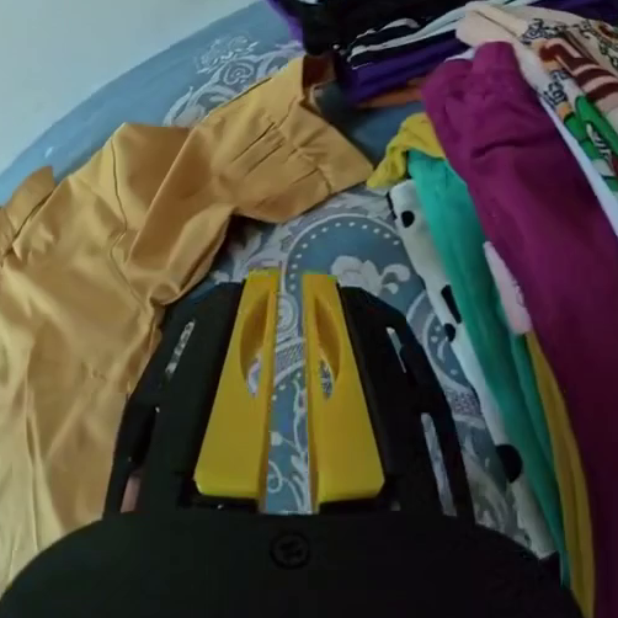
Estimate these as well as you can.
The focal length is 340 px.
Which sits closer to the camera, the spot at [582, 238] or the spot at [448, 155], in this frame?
The spot at [582, 238].
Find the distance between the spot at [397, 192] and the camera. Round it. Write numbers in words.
Twenty-three centimetres.
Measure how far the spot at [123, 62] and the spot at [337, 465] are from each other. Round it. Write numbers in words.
Ninety-one centimetres.
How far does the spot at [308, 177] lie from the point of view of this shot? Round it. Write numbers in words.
Twenty-nine centimetres.
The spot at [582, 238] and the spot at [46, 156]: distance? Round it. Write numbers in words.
Eighty-six centimetres.
